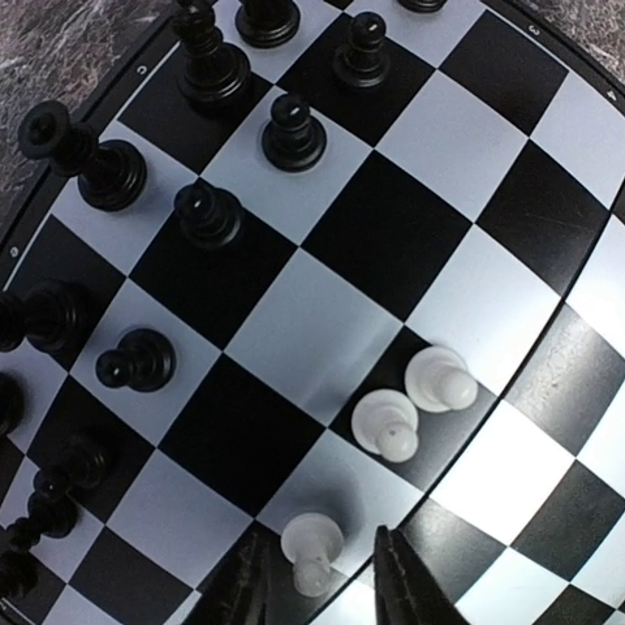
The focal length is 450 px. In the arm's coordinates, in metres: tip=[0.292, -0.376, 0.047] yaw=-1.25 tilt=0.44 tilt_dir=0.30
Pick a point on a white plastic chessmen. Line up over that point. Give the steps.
White plastic chessmen: pixel (313, 537)
Spot straight below the gripper: (322, 551)
Error right in the picture ≈ -0.002 m
Error up in the picture ≈ 0.000 m
Picture right, in the arm's axes = (cos(yaw), sin(yaw)) = (cos(-1.25), sin(-1.25)) = (0.315, -0.949)
Picture up, in the arm's axes = (-sin(yaw), cos(yaw)) = (0.949, 0.315)
Move = error right × picture right + error up × picture up = -0.002 × (0.315, -0.949) + 0.000 × (0.949, 0.315) = (-0.001, 0.002) m
New position = tip + move = (0.292, -0.376) + (-0.001, 0.002) = (0.291, -0.374) m
Length of the move = √((-0.001)² + 0.002²) = 0.002 m
Already lined up (within 0.02 m)? 0.002 < 0.02, so yes
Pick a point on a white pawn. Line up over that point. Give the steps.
White pawn: pixel (440, 384)
Spot straight below the gripper: (322, 551)
Error right in the picture ≈ 0.028 m
Error up in the picture ≈ 0.037 m
Picture right, in the arm's axes = (cos(yaw), sin(yaw)) = (cos(-1.25), sin(-1.25)) = (0.315, -0.949)
Picture up, in the arm's axes = (-sin(yaw), cos(yaw)) = (0.949, 0.315)
Move = error right × picture right + error up × picture up = 0.028 × (0.315, -0.949) + 0.037 × (0.949, 0.315) = (0.044, -0.015) m
New position = tip + move = (0.292, -0.376) + (0.044, -0.015) = (0.336, -0.391) m
Length of the move = √(0.044² + (-0.015)²) = 0.046 m
Already lined up (within 0.02 m)? 0.046 ≥ 0.02, so no
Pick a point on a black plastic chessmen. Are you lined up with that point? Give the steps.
Black plastic chessmen: pixel (110, 168)
Spot straight below the gripper: (322, 551)
Error right in the picture ≈ -0.048 m
Error up in the picture ≈ 0.090 m
Picture right, in the arm's axes = (cos(yaw), sin(yaw)) = (cos(-1.25), sin(-1.25)) = (0.315, -0.949)
Picture up, in the arm's axes = (-sin(yaw), cos(yaw)) = (0.949, 0.315)
Move = error right × picture right + error up × picture up = -0.048 × (0.315, -0.949) + 0.090 × (0.949, 0.315) = (0.070, 0.074) m
New position = tip + move = (0.292, -0.376) + (0.070, 0.074) = (0.362, -0.302) m
Length of the move = √(0.070² + 0.074²) = 0.102 m
Lined up (within 0.02 m)? 0.102 ≥ 0.02, so no
